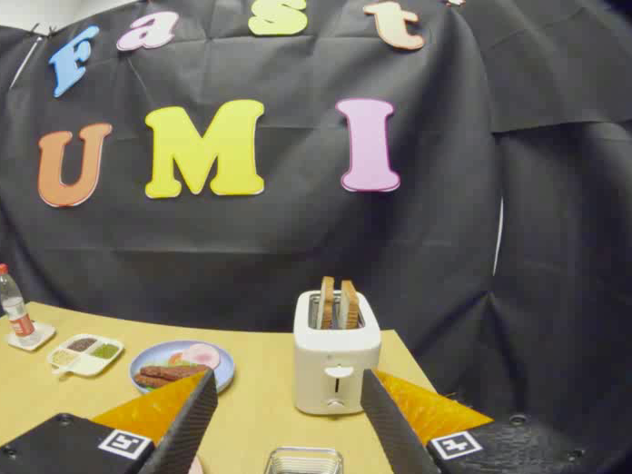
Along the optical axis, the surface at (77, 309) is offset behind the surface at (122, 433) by 65.6cm.
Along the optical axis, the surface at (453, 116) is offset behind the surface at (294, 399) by 39.1cm.
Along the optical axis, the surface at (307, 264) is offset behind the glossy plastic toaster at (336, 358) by 46.0cm.
